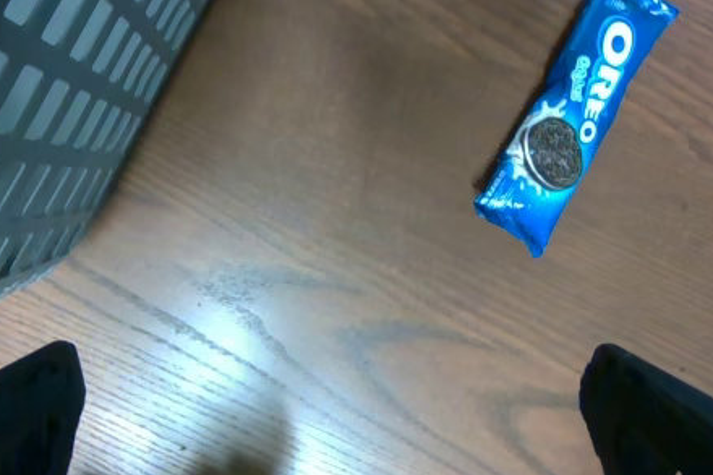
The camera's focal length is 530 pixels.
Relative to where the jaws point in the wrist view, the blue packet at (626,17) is 2.0 centimeters up.
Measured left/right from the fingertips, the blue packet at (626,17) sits 20.2 centimeters right.
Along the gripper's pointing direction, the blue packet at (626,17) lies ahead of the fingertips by 29.9 centimeters.
